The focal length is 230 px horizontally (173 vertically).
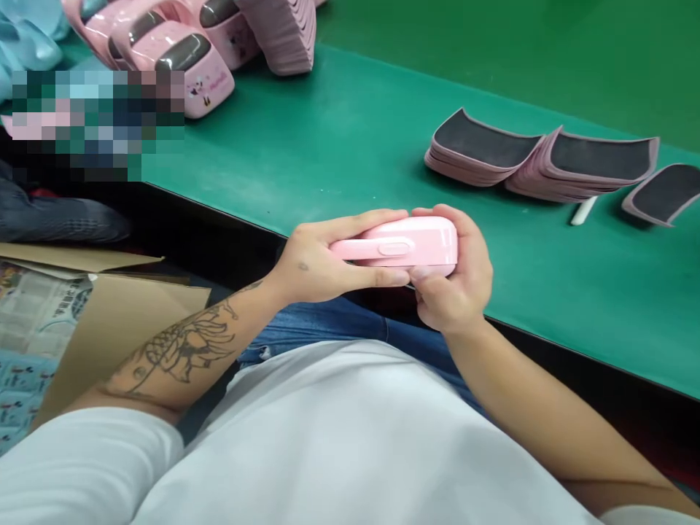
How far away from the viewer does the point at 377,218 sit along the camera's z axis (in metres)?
0.198

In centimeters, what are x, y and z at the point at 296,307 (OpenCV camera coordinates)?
(-9.8, 10.6, 40.1)

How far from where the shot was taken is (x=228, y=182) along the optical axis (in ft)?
1.010

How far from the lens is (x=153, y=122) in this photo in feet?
1.024

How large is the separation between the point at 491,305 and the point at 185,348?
354 mm

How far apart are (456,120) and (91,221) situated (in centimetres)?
76.1

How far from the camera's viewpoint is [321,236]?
188 mm

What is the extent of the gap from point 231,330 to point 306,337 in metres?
0.195

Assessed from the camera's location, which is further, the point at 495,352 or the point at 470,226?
the point at 495,352

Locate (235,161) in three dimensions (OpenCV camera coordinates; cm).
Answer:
(-16.7, -19.4, 31.4)

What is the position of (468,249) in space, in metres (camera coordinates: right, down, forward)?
(0.100, -0.015, 0.211)

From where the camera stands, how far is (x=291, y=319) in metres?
0.392

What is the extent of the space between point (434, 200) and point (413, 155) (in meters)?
0.088

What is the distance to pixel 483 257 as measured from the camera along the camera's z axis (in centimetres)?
21.0

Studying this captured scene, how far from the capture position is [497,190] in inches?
13.06

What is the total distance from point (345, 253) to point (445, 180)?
0.232m

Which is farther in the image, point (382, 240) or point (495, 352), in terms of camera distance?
point (495, 352)

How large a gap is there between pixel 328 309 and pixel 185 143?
0.412m

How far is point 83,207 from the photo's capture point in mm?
475

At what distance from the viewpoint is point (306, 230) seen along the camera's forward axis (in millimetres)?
186
